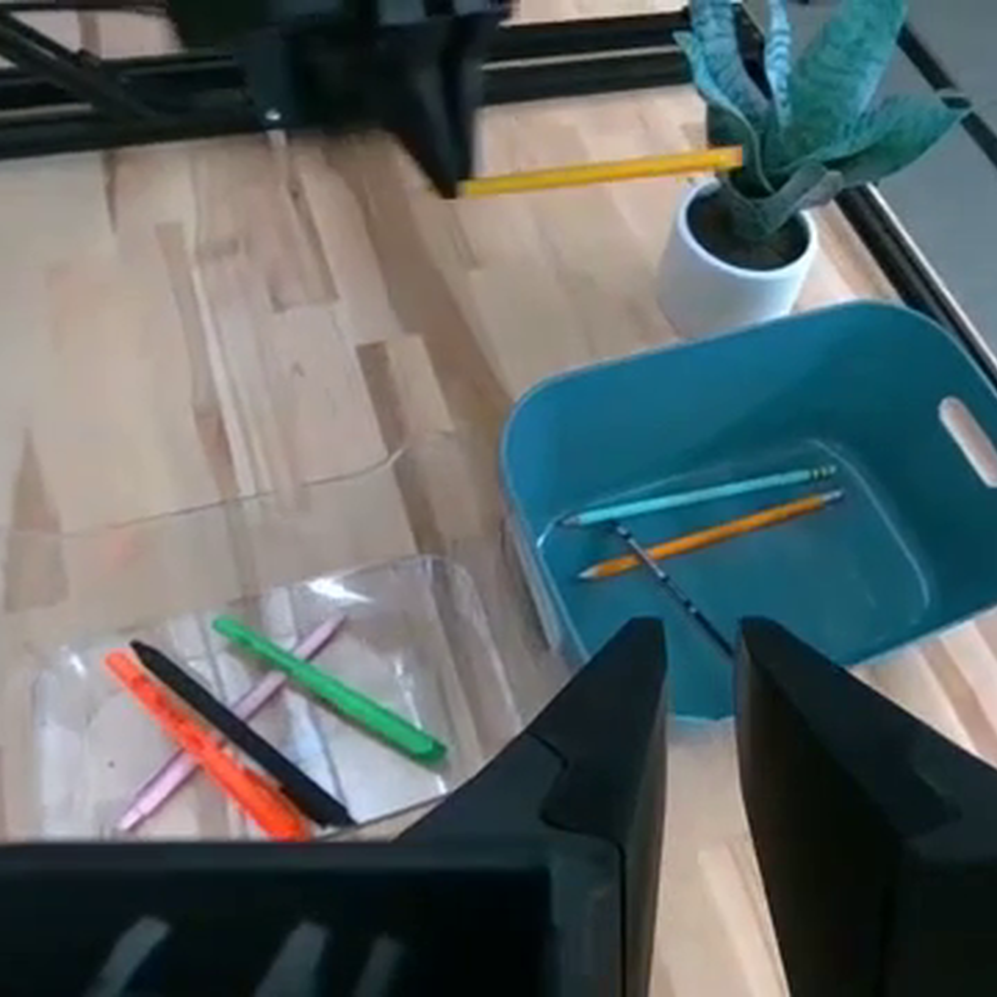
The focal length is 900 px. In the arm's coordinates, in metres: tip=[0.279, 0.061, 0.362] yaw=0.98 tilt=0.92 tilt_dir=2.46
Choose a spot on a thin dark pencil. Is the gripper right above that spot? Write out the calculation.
Thin dark pencil: at (317, 804)
Spot straight below the gripper: (555, 952)
Error right in the image ≈ -0.121 m
Error up in the image ≈ 0.062 m
Image right, in the arm's axes = (cos(yaw), sin(yaw)) = (cos(0.98), sin(0.98)) = (0.557, 0.830)
Image up, in the arm's axes = (-sin(yaw), cos(yaw)) = (-0.830, 0.557)
Move = error right × image right + error up × image up = -0.121 × (0.557, 0.830) + 0.062 × (-0.830, 0.557) = (-0.119, -0.066) m
New position = tip + move = (0.279, 0.061) + (-0.119, -0.066) = (0.160, -0.005) m
Distance to move = √((-0.119)² + (-0.066)²) = 0.136 m
Lined up (within 0.02 m)? 0.136 ≥ 0.02, so no
